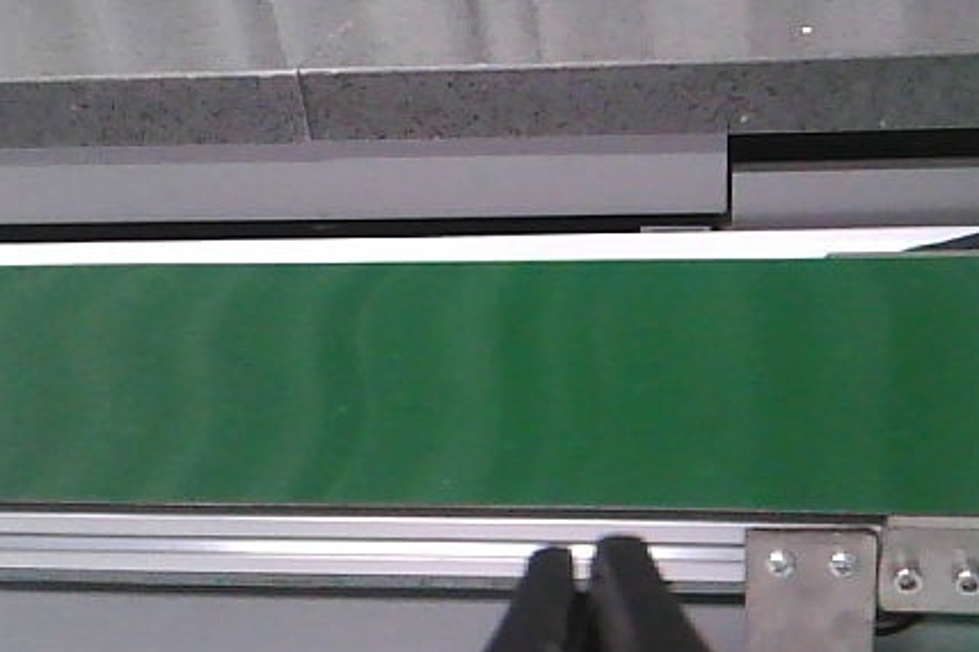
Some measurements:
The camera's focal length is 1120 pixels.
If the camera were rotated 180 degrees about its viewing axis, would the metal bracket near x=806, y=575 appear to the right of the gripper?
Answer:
No
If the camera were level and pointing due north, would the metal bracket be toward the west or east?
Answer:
East
